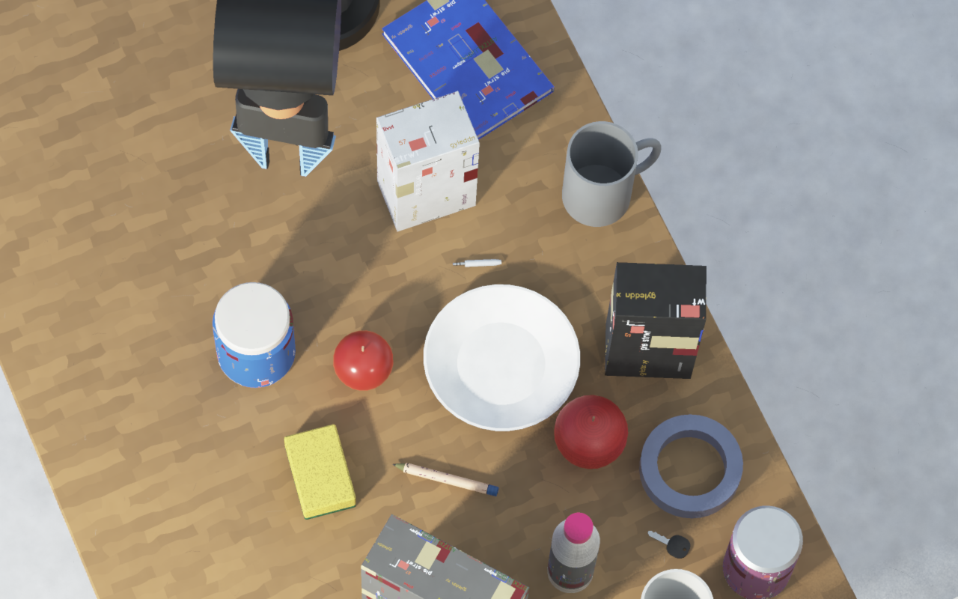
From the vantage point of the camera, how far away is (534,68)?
3.433 meters

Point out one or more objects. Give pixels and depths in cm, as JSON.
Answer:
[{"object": "can", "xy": [762, 552], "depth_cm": 312.0}, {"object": "box", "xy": [427, 160], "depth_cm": 321.8}]

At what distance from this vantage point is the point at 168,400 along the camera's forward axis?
3.284m

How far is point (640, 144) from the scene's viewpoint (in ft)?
10.853

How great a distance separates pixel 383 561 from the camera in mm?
3013

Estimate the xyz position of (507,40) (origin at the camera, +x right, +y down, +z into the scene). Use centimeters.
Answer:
(3.2, -30.0, 344.6)

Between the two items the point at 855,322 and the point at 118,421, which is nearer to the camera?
the point at 118,421

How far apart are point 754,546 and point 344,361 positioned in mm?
491

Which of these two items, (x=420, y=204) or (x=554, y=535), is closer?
(x=554, y=535)

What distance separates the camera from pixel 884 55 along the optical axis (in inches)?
166.59

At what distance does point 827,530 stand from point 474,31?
92.9cm

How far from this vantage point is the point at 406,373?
3303 mm

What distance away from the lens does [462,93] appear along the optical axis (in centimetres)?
341.9

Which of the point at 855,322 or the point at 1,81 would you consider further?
the point at 855,322

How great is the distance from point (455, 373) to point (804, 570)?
440 mm

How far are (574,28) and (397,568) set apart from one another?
1406mm

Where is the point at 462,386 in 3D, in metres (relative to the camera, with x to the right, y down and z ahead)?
(-0.019, 0.096, 3.293)

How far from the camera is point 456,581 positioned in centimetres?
300.7
